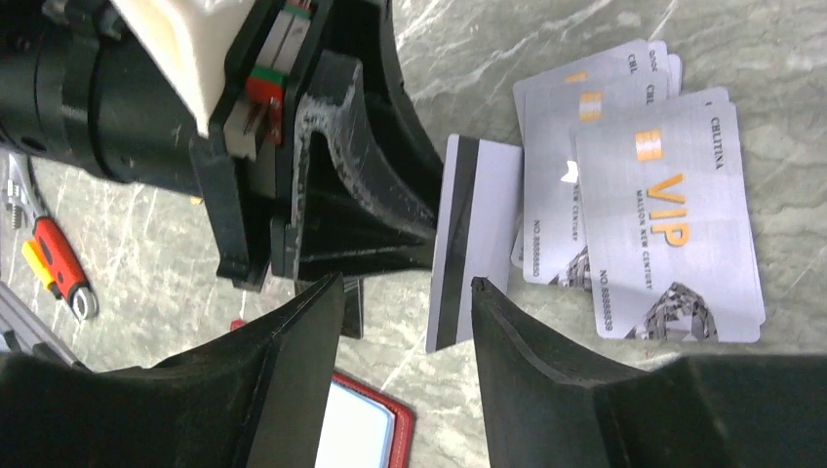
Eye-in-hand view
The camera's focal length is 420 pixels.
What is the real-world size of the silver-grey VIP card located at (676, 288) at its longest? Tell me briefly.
0.086 m.
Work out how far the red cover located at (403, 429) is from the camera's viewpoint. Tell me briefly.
About 0.233 m from the camera.
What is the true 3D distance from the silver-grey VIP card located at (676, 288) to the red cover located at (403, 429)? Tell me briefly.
About 0.157 m.
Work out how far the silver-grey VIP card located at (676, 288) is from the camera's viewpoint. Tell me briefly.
Looks like 0.159 m.
